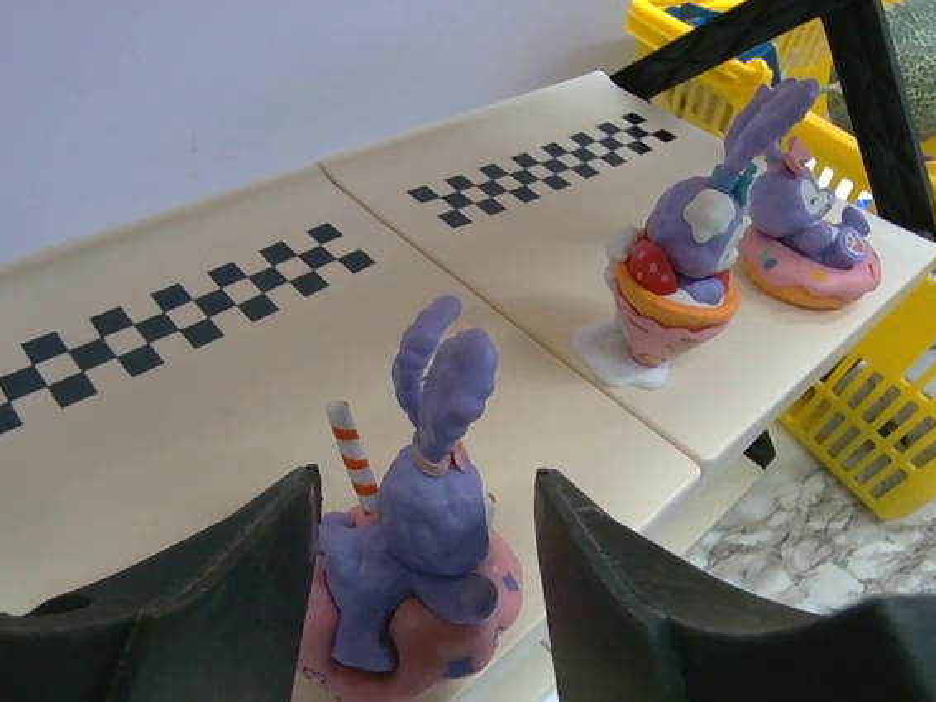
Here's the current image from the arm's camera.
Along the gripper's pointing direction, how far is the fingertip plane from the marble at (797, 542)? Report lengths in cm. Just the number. 14.8
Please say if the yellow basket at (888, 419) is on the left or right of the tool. right
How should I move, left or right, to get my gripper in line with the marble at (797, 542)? right
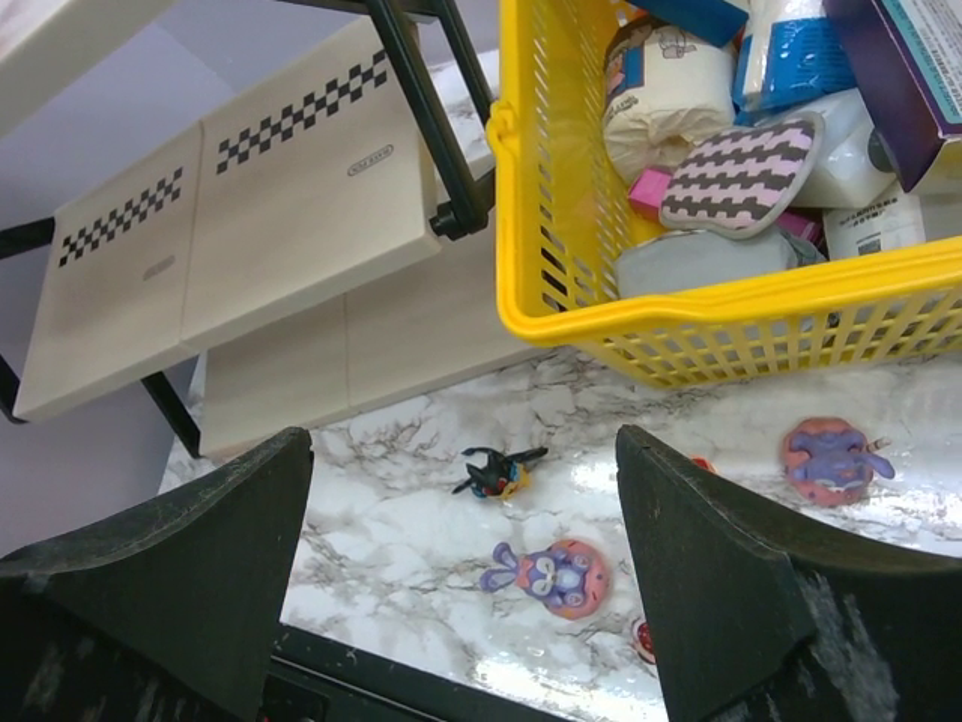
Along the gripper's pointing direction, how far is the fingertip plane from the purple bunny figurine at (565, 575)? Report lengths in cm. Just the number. 9.4
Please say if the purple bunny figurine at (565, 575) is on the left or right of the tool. right
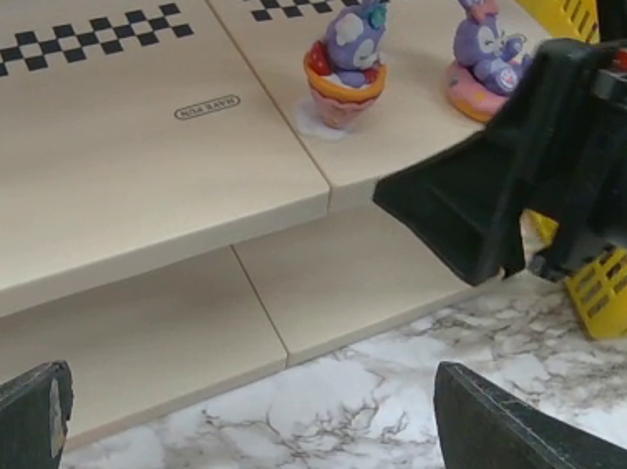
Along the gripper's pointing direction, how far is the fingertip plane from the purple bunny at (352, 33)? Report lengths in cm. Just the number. 23.9
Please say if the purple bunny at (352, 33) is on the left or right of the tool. right
